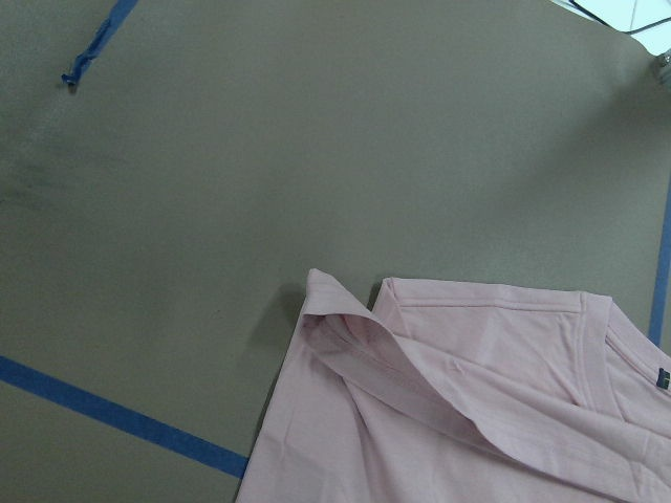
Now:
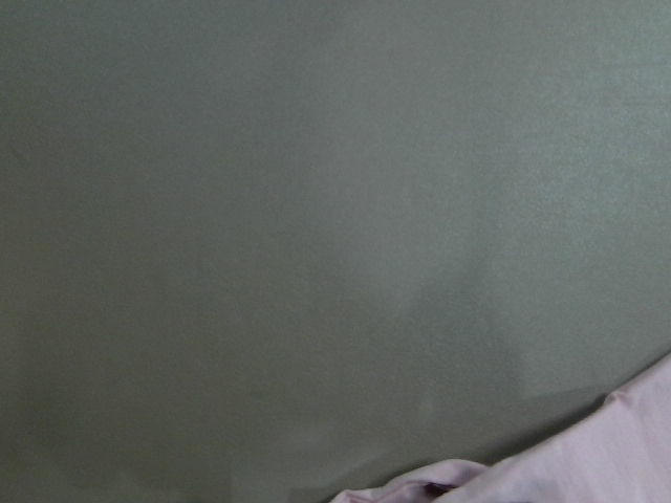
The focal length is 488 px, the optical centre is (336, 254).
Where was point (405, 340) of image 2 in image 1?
out of view
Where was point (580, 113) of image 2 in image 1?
out of view
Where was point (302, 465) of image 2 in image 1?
out of view
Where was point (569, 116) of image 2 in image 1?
out of view
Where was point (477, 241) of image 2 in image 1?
out of view
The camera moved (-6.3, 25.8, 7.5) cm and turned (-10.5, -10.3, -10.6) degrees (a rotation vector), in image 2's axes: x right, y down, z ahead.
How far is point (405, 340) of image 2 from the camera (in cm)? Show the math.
Match in image 1: out of view, so can't triangulate
Depth by eye ≈ 16.3 cm
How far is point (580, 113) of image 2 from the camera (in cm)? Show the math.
Match in image 1: out of view, so can't triangulate
Depth by eye ≈ 17.5 cm
